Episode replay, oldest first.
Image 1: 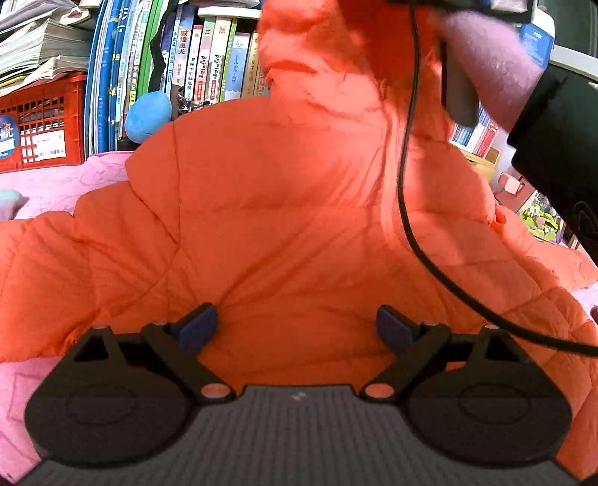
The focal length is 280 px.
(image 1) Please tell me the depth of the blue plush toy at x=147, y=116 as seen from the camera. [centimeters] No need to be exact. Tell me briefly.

Estimated at 30cm.

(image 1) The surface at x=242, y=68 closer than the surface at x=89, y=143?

no

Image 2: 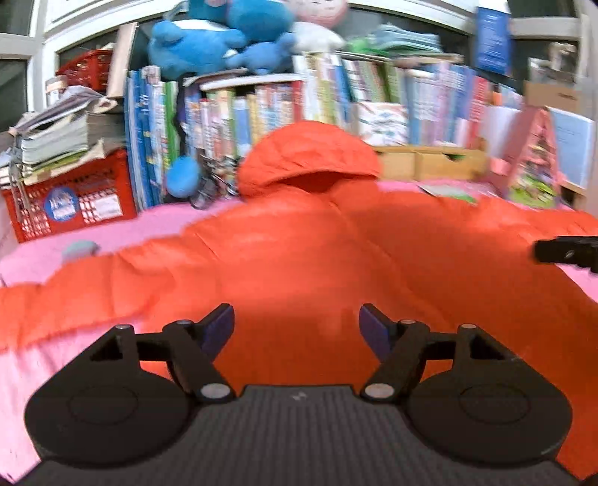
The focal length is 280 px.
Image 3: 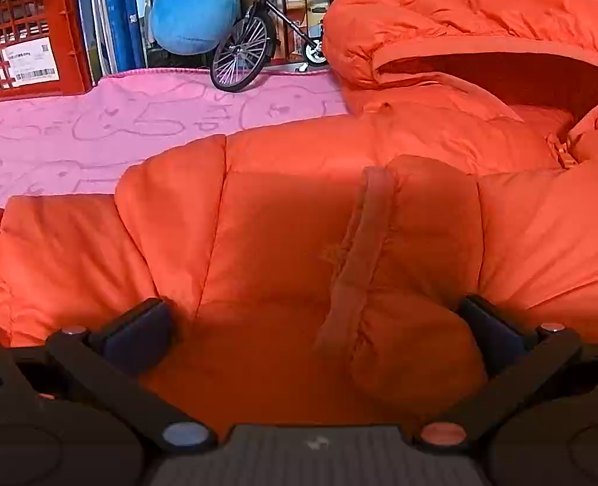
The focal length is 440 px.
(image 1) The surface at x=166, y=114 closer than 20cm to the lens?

no

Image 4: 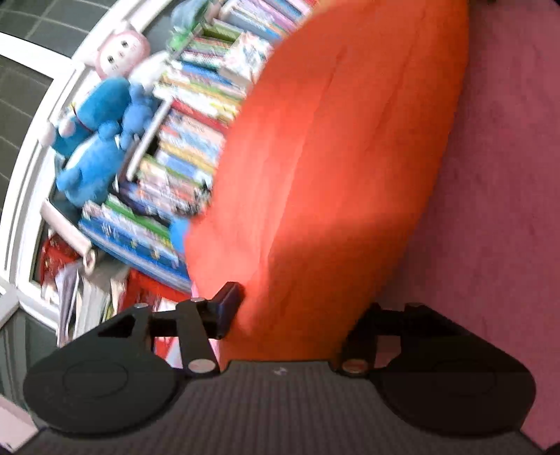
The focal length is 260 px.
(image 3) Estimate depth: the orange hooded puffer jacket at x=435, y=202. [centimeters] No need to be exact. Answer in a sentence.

It's 15cm away.

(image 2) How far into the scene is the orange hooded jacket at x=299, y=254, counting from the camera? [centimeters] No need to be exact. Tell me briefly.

Approximately 28cm.

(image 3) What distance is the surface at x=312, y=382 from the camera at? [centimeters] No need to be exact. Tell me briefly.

Roughly 12cm.

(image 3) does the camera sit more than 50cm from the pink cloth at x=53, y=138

no

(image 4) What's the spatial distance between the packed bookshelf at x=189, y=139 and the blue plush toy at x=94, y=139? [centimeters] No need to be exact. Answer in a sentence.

I get 22cm.

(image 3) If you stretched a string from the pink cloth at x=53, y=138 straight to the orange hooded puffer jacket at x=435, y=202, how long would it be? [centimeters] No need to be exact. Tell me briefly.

Approximately 27cm.

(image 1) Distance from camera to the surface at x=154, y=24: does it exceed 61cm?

no

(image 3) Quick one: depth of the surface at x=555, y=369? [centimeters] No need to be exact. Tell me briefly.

7cm, roughly.

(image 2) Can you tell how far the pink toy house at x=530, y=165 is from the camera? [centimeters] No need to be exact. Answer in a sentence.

That's 45cm.

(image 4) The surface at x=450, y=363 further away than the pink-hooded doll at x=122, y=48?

no

